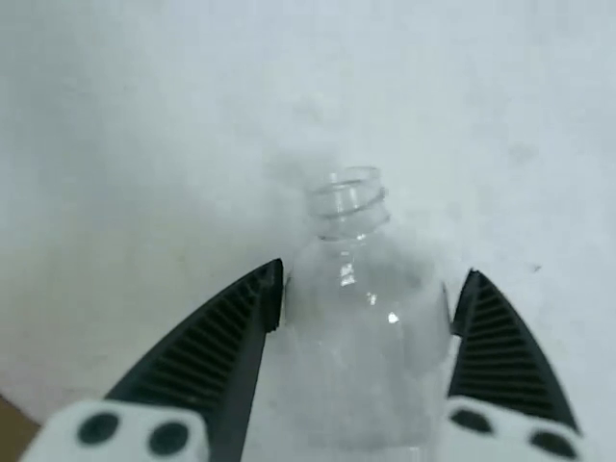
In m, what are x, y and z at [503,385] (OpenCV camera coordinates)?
(0.037, 0.030, 0.085)

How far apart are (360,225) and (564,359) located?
0.273 feet

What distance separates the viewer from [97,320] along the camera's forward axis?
15.6cm

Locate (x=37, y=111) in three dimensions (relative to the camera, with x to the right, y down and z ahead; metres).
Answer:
(-0.086, -0.037, 0.133)

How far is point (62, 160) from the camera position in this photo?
138 millimetres

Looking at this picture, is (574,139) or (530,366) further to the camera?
(574,139)

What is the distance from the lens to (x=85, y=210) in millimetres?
143

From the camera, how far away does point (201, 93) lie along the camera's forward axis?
0.127 meters

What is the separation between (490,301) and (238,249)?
0.253ft

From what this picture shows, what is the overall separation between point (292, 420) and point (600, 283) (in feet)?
0.380

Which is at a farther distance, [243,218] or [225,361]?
[243,218]

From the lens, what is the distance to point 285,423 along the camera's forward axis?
16.6cm

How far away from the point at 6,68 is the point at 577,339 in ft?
0.648

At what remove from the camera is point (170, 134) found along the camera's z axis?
0.431ft

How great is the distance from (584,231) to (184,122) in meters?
0.125

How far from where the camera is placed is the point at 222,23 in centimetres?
12.2

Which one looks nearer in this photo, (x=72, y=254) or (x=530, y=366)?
(x=530, y=366)

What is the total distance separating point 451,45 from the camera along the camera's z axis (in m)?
0.122

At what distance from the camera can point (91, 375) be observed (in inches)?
6.47

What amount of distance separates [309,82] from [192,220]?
5.6cm

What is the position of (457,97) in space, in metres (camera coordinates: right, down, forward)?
(0.041, -0.038, 0.125)
